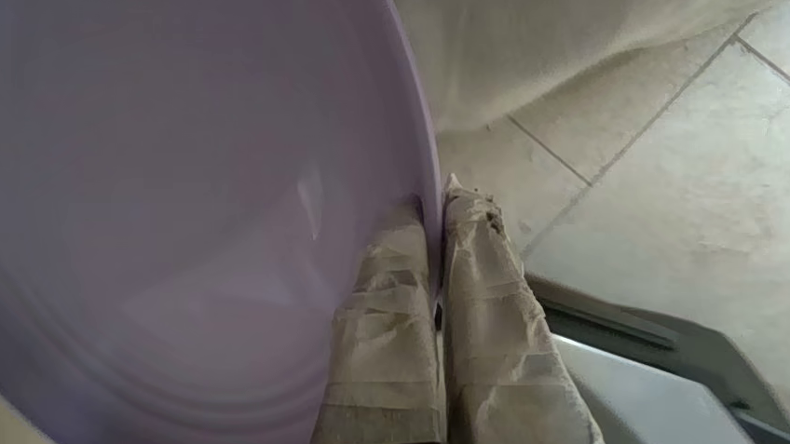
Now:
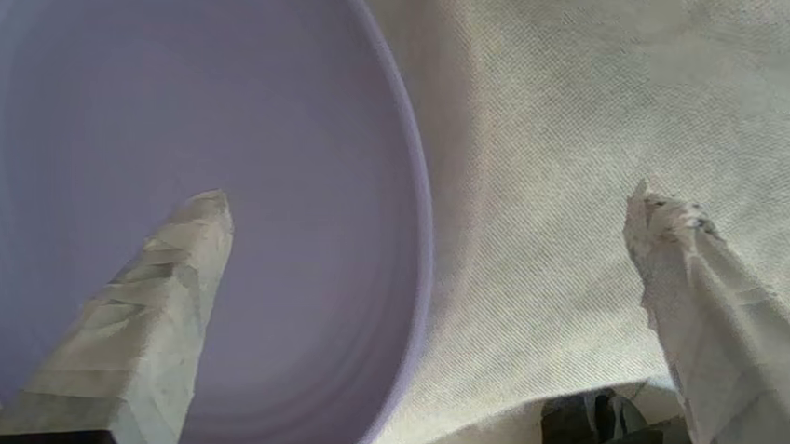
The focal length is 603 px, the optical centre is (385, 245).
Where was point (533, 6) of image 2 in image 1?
out of view
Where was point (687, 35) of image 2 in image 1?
out of view
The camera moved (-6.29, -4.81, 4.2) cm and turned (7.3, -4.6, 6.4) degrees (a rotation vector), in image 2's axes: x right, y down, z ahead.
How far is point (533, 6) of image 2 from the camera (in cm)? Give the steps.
Match in image 1: out of view, so can't triangulate
Estimated depth ≈ 12.0 cm
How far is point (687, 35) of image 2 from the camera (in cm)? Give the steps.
Match in image 1: out of view, so can't triangulate
Estimated depth ≈ 11.1 cm
